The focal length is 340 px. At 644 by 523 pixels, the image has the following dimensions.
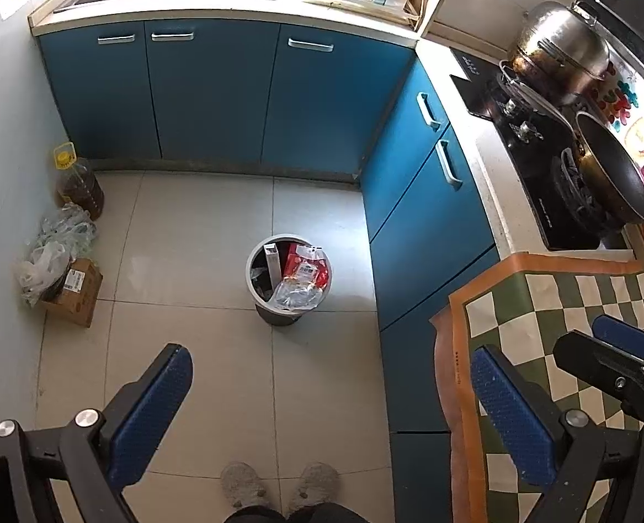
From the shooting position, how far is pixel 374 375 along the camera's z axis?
112.4 centimetres

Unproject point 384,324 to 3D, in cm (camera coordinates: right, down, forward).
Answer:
(19.5, 19.8, 105.0)

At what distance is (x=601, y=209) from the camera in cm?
56.0

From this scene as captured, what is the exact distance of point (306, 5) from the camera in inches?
30.58

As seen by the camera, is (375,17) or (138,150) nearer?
(375,17)

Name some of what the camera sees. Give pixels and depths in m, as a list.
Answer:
- blue cabinets (216, 94): 0.965 m
- trash bin (287, 279): 0.959 m
- checked cloth (564, 309): 0.484 m

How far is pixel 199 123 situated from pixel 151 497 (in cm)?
125.1

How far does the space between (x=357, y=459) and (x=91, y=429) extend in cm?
111.1

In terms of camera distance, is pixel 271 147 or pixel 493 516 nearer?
pixel 493 516

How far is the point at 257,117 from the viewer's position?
1075mm

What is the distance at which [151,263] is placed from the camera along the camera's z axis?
1.11m

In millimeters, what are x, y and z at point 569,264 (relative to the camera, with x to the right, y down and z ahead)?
(478, 11, 535)

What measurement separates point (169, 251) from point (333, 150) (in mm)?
711

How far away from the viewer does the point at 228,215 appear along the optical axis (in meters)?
1.27

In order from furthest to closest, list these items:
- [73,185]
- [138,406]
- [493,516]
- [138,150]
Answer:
[138,150]
[73,185]
[493,516]
[138,406]

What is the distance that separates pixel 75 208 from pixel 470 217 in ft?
3.98

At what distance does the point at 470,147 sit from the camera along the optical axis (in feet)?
2.05

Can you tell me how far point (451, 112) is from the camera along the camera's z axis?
0.68 metres
